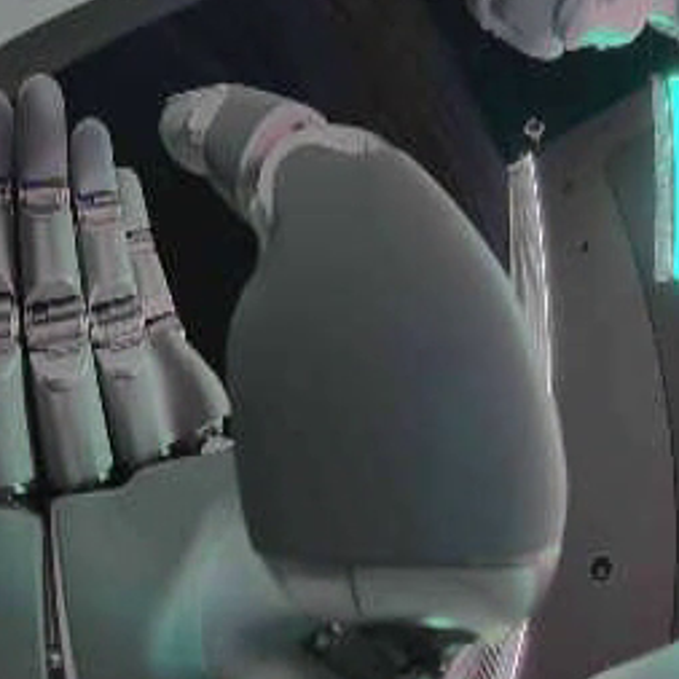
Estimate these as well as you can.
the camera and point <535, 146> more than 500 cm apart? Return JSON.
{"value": false}
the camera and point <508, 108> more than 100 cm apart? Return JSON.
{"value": true}
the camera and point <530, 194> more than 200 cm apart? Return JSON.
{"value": true}
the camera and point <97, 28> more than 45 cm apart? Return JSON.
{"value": false}
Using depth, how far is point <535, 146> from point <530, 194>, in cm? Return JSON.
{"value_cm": 46.5}
